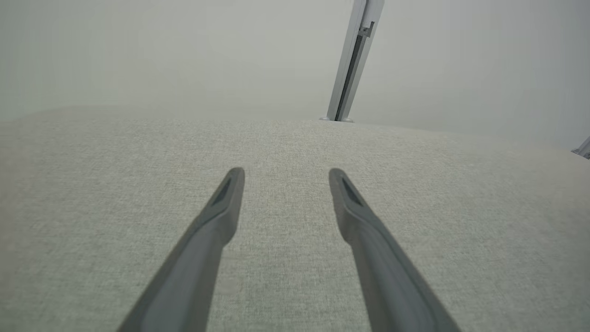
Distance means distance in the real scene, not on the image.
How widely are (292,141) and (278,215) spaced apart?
13.2 centimetres

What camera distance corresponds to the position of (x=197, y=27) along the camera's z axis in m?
0.524

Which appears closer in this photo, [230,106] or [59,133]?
[59,133]

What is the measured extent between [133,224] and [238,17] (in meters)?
0.521

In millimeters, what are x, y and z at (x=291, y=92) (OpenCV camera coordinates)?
(-11, -187, 639)

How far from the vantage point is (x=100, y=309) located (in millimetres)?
122

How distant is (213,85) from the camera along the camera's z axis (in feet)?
1.987

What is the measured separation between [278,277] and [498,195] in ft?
0.880

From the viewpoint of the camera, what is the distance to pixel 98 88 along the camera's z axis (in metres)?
0.580

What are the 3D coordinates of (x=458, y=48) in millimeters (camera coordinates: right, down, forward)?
(450, -305, 609)

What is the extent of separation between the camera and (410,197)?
23.0cm

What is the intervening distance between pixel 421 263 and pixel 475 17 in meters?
0.707

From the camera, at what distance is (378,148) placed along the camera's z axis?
1.017ft

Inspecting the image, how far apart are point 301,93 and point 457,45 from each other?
0.448 meters

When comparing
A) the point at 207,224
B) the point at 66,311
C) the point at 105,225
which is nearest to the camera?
the point at 207,224

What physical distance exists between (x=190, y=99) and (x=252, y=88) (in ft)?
0.579

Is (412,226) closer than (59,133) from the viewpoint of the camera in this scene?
Yes

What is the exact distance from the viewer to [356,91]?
663 mm

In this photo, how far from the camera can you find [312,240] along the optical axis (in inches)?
6.91

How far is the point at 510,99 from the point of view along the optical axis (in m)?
0.703

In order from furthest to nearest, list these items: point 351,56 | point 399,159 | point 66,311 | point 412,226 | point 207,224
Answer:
point 351,56
point 399,159
point 412,226
point 66,311
point 207,224

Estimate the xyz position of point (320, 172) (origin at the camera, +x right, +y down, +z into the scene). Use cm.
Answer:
(2.7, 1.4, 24.7)

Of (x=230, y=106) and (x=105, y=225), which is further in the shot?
(x=230, y=106)
